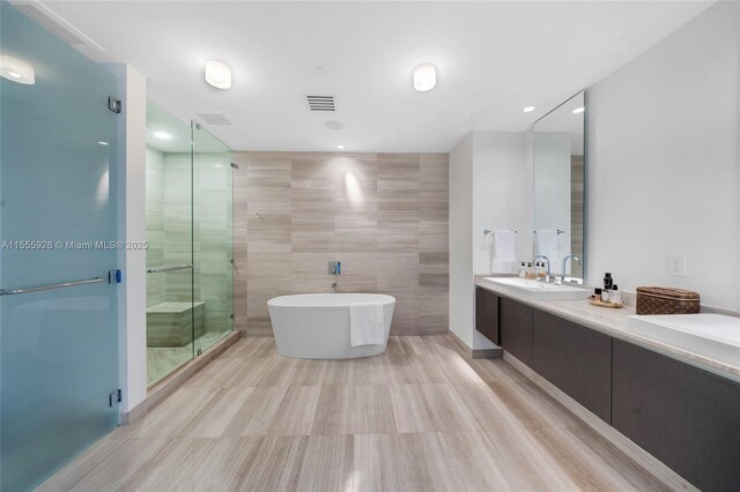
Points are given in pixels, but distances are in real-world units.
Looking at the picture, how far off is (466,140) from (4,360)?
383cm

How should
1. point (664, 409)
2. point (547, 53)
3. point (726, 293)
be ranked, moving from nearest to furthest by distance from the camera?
1. point (664, 409)
2. point (726, 293)
3. point (547, 53)

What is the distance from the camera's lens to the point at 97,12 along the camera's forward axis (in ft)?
4.94

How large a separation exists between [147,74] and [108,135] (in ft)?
1.89

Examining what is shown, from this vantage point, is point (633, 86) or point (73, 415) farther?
point (633, 86)

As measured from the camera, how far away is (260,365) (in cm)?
289

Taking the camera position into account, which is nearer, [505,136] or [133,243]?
[133,243]

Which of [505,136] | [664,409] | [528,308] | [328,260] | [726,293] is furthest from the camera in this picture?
[328,260]

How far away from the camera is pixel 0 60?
4.23ft

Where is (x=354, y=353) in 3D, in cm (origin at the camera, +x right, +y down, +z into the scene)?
(-17, 117, 304)

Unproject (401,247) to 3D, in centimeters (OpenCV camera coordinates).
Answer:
(43, 2, 381)

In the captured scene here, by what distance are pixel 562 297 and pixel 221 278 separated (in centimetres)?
358

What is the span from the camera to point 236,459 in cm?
162

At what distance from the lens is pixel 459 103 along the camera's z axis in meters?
2.45

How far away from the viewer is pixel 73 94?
1616mm

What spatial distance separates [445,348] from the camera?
3.36 metres

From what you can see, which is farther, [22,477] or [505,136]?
[505,136]

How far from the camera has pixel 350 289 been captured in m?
3.78

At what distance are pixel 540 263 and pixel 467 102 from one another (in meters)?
1.73

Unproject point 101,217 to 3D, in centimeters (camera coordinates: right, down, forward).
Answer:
(-171, -18, 179)

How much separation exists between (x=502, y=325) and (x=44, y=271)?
317 centimetres

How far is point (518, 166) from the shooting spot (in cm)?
309

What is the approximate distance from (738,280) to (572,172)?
4.34 feet
